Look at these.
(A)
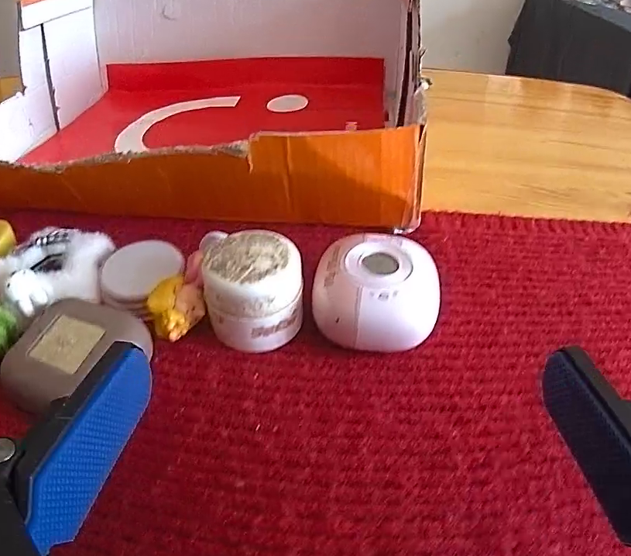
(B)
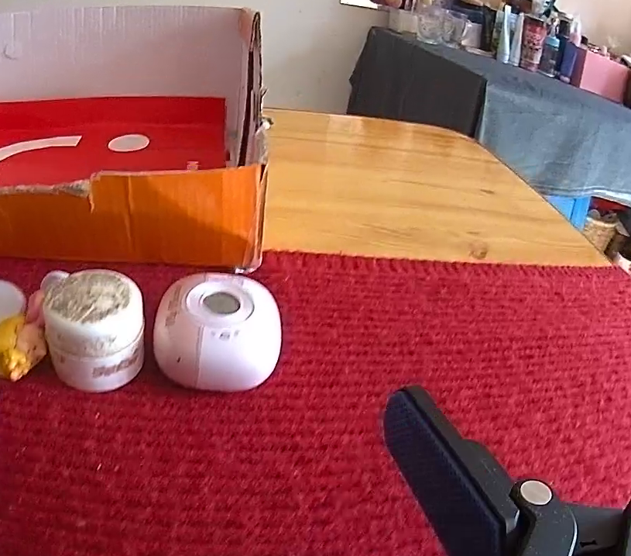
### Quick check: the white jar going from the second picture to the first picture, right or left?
right

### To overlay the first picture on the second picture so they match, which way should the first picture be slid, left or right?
left

